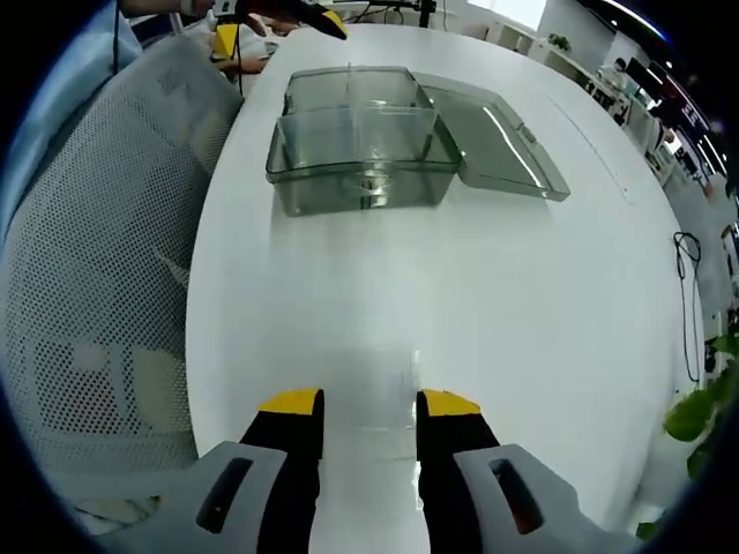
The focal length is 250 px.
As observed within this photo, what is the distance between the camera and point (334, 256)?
0.154 m

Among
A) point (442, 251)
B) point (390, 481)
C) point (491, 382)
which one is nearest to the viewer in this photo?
point (390, 481)

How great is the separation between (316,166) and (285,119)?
0.178ft

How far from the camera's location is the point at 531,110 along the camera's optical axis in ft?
0.831

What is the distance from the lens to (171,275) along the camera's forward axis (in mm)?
150

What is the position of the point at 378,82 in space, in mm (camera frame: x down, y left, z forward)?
(-204, -8, 187)

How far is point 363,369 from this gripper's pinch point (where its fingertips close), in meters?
0.016

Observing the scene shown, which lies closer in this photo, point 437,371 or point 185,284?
point 437,371

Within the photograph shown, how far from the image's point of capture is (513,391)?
0.128m

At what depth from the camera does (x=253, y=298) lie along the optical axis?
0.469 feet

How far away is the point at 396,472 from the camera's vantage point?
11.1 centimetres

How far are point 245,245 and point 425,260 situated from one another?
4.89 inches

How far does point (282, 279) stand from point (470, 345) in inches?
4.89

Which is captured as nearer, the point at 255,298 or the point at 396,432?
the point at 396,432

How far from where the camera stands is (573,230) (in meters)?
0.174

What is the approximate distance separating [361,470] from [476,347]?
0.102 m

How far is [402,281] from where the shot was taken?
0.492 ft

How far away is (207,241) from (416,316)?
0.161 m

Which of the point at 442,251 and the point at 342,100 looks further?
the point at 342,100

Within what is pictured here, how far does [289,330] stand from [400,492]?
4.80 inches

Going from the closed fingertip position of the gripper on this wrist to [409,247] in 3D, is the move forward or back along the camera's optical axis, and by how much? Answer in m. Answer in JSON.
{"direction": "forward", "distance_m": 0.032}

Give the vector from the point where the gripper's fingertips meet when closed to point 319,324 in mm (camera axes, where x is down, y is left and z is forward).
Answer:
(-37, 34, 14)

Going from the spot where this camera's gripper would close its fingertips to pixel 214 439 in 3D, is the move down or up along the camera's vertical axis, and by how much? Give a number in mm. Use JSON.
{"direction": "down", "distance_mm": 40}

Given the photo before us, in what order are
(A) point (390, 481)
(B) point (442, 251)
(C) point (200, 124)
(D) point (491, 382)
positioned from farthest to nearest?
1. (C) point (200, 124)
2. (B) point (442, 251)
3. (D) point (491, 382)
4. (A) point (390, 481)

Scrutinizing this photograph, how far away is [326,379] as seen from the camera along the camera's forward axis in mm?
129

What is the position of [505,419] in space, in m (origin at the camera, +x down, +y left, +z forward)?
(0.088, -0.087, 0.122)

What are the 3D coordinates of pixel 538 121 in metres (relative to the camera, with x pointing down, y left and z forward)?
(-0.243, -0.253, 0.241)
